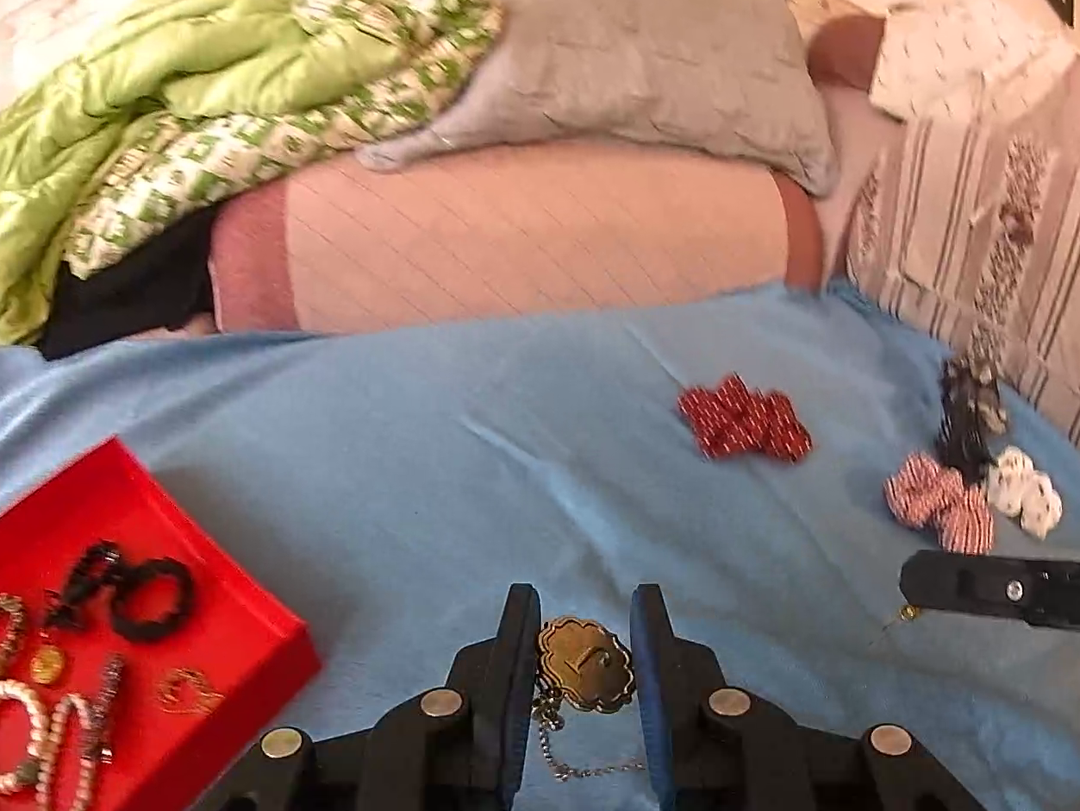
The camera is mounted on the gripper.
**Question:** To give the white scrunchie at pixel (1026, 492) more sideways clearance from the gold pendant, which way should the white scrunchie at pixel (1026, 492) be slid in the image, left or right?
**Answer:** Right

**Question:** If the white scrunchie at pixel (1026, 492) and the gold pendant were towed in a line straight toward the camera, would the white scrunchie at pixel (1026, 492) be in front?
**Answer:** No

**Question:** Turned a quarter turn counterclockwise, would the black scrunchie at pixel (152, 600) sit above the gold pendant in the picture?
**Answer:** No

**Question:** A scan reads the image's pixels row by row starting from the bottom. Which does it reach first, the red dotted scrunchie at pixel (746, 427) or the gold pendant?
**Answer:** The gold pendant

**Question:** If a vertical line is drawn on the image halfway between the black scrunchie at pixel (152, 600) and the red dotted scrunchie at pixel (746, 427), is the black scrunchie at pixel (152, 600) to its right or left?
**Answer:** Left

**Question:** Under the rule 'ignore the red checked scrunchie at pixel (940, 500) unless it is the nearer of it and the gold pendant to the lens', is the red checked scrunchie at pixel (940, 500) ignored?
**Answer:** Yes

